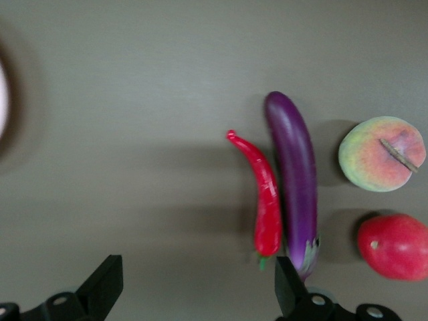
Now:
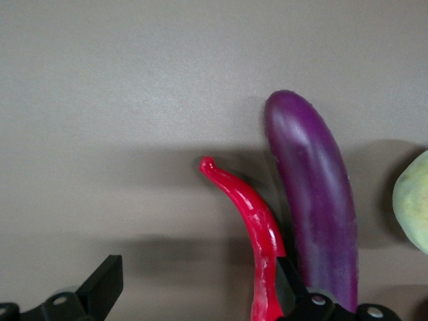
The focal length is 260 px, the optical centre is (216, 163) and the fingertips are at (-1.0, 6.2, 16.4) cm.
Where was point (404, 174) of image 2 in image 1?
[344, 139]
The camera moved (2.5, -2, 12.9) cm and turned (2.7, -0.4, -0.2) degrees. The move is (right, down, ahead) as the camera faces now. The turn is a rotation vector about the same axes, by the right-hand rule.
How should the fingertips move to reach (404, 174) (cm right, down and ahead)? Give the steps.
Same point in image 1: (344, 139)
Lens distortion: small
With the camera's turn undone = (344, 139) rotated by (-2.7, 0.4, 0.2) degrees = (346, 152)
Shift in x = 346 − 404 = -58 px
Pixels from centre = 346 − 216 = 130 px
Depth = (focal length × move right − pixels from centre × move ahead) ÷ shift = (260 × 2.5 − 130 × 12.9) ÷ (-58) = (650 − 1677) ÷ (-58) = -1027 ÷ (-58) = 17.7 cm
Right of the camera ≈ 13.0 cm
Down from the camera ≈ 0.7 cm
Offset = (right, down, depth) − fingertips = (13.0, 0.7, 17.7) − (-1.0, 6.2, 16.4) = (14.0, -5.5, 1.3) cm
Between the fingers? no
